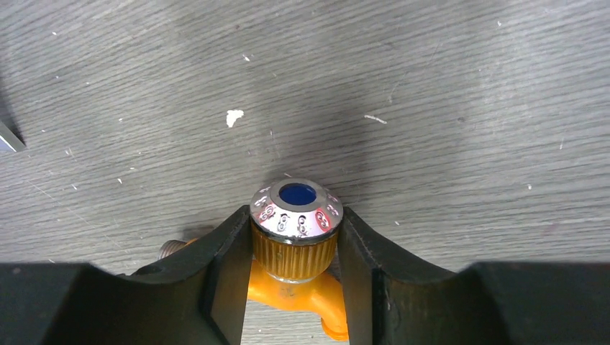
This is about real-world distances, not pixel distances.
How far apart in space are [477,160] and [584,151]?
0.125ft

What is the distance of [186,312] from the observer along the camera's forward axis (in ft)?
0.215

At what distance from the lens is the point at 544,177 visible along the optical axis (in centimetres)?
12.7

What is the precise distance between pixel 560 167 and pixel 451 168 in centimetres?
4.1

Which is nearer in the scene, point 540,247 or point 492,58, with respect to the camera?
point 492,58

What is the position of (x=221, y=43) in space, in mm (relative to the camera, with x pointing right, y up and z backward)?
(-35, 58, -134)

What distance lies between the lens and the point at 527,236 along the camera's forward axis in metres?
0.138

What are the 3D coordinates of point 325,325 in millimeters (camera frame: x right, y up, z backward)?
(13, -78, -161)

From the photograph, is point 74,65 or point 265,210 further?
point 74,65

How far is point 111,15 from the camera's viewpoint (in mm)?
140

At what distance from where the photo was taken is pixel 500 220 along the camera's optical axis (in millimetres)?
137

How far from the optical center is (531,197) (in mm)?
131

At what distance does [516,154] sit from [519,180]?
0.038 feet

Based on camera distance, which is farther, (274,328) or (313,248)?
(274,328)

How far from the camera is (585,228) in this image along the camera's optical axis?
5.15 inches

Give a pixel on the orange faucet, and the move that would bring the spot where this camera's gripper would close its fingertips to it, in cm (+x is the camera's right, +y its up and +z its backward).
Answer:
(291, 287), offset (-0.1, -3.4, 0.6)

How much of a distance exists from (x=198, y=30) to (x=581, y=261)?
19.7 centimetres

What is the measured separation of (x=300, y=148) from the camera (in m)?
0.145
